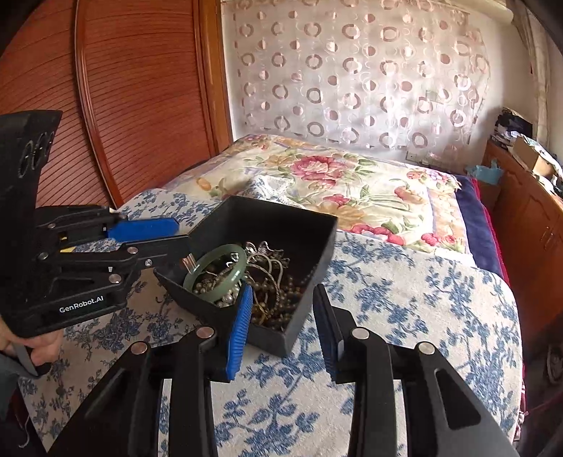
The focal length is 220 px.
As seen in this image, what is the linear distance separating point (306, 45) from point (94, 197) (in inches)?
74.09

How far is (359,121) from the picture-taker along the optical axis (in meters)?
1.69

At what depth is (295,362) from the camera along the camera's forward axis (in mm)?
160

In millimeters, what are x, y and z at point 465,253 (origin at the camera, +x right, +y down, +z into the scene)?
(642, 79, 579)

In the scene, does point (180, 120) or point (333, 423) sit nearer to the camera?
point (333, 423)

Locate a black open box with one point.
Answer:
[316, 252]

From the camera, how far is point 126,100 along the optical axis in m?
0.67

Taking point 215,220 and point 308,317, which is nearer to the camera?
point 308,317

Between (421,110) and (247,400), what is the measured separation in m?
2.03

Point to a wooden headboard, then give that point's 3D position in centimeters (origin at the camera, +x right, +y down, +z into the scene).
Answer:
[138, 93], at (-63.5, -61.1, 70.6)

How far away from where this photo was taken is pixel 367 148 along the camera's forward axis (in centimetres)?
181.2

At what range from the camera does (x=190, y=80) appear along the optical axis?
0.95 metres

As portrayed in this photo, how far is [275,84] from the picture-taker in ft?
5.75

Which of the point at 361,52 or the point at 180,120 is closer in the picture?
the point at 180,120

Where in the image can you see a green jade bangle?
[215,263]

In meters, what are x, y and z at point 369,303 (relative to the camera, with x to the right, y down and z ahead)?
(0.086, 0.072, 0.198)

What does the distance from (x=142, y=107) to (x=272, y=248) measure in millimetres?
985

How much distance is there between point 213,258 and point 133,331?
12.3 centimetres

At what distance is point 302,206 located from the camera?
2.650 ft

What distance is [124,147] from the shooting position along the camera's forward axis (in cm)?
74.1
